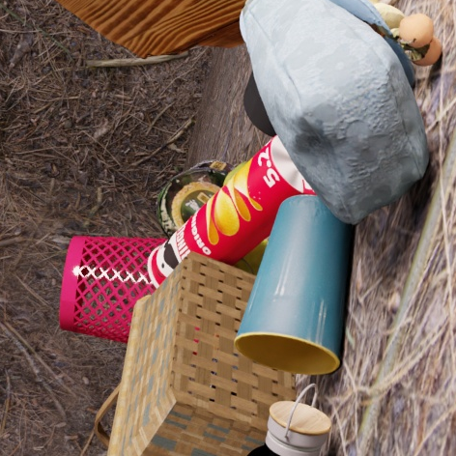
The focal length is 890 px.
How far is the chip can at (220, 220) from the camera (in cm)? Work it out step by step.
Edges: (285, 149), (152, 284)
Actual span parallel to the image plane ≈ 18.9 cm
Apparent span = √((285 − 152)² + (284 − 149)²) = 190 px
Distance = focal length × actual span ÷ apparent span = 890 × 18.9 ÷ 190 = 88.5 cm
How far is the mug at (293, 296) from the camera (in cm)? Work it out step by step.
Edges: (316, 196), (263, 365)
Actual span parallel to the image plane ≈ 13.4 cm
Apparent span = √((316 − 263)² + (365 − 196)²) = 177 px
Distance = focal length × actual span ÷ apparent span = 890 × 13.4 ÷ 177 = 67.4 cm
